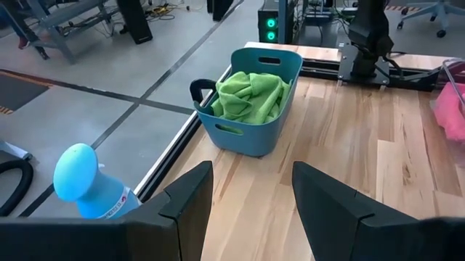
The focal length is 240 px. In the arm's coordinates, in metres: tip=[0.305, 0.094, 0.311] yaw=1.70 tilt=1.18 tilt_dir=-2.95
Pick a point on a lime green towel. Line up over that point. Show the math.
Lime green towel: at (254, 93)
Where the gripper would land: below the picture
Offset right in the picture ≈ 0.005 m
Offset up in the picture ≈ 0.380 m
Picture right, in the arm's axes = (cos(yaw), sin(yaw)) = (cos(1.70), sin(1.70)) = (-0.129, 0.992)
Picture up, in the arm's axes = (-sin(yaw), cos(yaw)) = (-0.992, -0.129)
Move = offset right × picture right + offset up × picture up = 0.005 × (-0.129, 0.992) + 0.380 × (-0.992, -0.129) = (-0.378, -0.044) m
New position = tip + move = (0.305, 0.094) + (-0.378, -0.044) = (-0.073, 0.050) m
Distance to move = √((-0.378)² + (-0.044)²) = 0.381 m
Already lined up (within 0.02 m)? 0.381 ≥ 0.02, so no
